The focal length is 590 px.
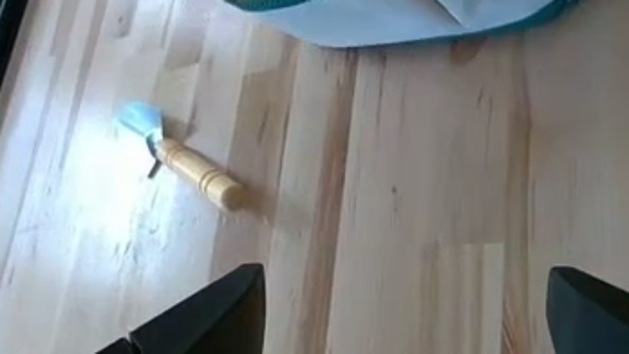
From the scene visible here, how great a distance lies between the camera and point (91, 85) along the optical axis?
0.501 meters

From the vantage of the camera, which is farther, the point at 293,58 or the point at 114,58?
the point at 114,58

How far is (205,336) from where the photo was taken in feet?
0.248

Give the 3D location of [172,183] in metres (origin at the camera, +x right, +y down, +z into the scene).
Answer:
(-0.095, 0.005, 0.400)

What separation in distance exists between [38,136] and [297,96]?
28.2cm

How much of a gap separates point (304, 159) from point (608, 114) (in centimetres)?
16.3

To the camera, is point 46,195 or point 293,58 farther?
point 46,195

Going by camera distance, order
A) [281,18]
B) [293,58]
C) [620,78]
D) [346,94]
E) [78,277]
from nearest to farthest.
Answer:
[620,78], [281,18], [346,94], [293,58], [78,277]

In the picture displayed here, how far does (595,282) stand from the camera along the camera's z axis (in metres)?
0.095

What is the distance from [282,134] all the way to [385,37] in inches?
3.75

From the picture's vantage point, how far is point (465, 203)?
272 mm

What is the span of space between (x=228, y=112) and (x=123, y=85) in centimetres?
12.8

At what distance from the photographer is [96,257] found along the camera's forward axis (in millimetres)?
420

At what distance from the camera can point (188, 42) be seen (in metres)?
0.442

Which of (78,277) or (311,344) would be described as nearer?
(311,344)

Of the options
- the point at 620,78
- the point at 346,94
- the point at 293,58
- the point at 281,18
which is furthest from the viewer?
the point at 293,58

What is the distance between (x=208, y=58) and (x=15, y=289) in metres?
0.238

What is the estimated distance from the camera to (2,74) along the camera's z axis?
60.6 centimetres

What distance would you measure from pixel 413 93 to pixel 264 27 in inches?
5.29

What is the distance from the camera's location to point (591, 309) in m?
0.086

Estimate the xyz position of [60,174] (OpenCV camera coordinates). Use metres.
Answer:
(-0.203, -0.002, 0.483)

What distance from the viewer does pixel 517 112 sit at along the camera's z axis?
27.2 centimetres

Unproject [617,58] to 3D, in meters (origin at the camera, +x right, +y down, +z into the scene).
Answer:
(0.135, -0.053, 0.253)
